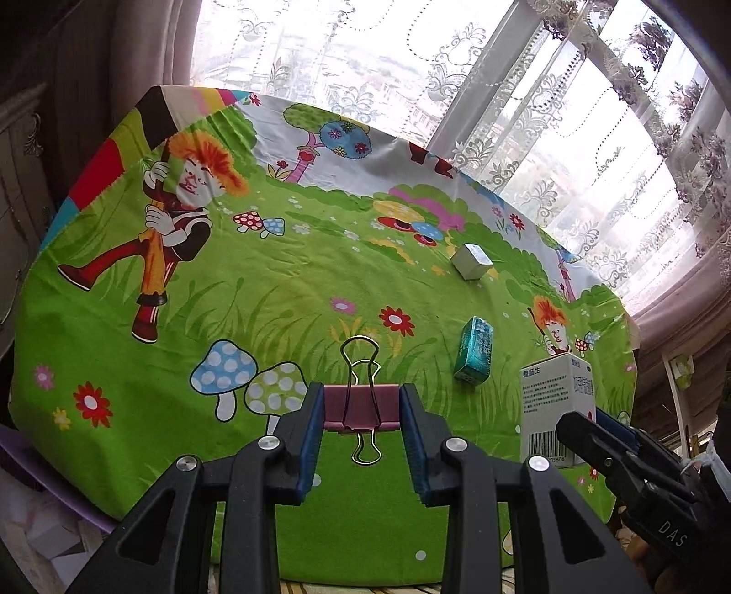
From where this photo was taken, how far away is the spot at pixel [418, 114]? Tell me briefly.

About 47.7 centimeters.

distance the spot at pixel [292, 224] and the spot at pixel [249, 381]
Tell me briefly.

Roughly 19.6 centimeters.

From where this photo was taken, how far away is the spot at pixel [548, 389]? Tell me briefly.

13.6 centimeters or so.

Distance of the spot at pixel [261, 286] relative to the spot at pixel [177, 311]? Tell me briefly.

Roughly 8.3 centimeters.

Nearer to camera: the spot at pixel [177, 311], or the spot at pixel [177, 213]? Tell me briefly.

Going with the spot at pixel [177, 311].

Estimate the camera's range to the spot at pixel [249, 381]. Tell me briefly.

Approximately 20.0 centimeters.

